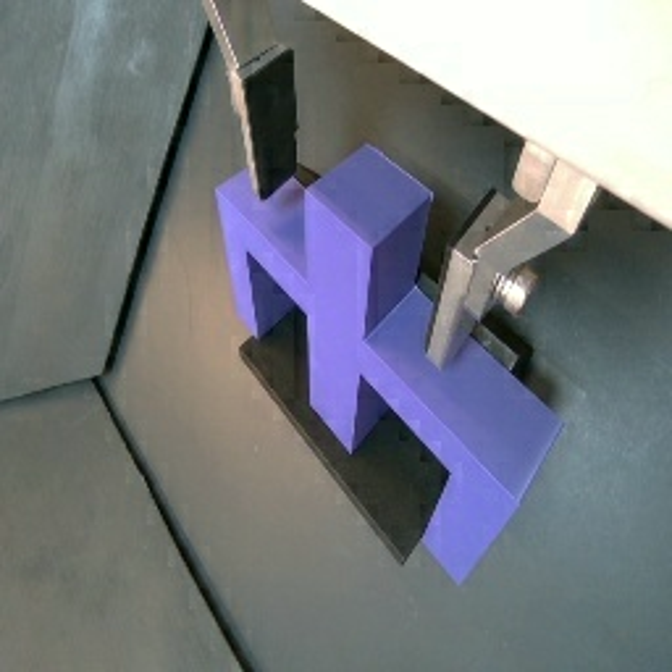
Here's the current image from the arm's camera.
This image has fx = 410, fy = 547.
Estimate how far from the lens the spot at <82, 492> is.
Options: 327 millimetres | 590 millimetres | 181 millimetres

327 millimetres

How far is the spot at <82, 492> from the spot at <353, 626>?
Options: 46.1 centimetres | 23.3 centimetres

23.3 centimetres

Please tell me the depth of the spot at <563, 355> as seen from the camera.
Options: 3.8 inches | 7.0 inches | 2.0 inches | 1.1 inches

7.0 inches

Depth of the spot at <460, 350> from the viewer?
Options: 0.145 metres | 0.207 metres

0.145 metres

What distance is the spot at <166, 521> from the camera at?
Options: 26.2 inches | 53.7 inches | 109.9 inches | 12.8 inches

12.8 inches

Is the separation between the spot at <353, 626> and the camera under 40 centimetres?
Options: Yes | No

Yes

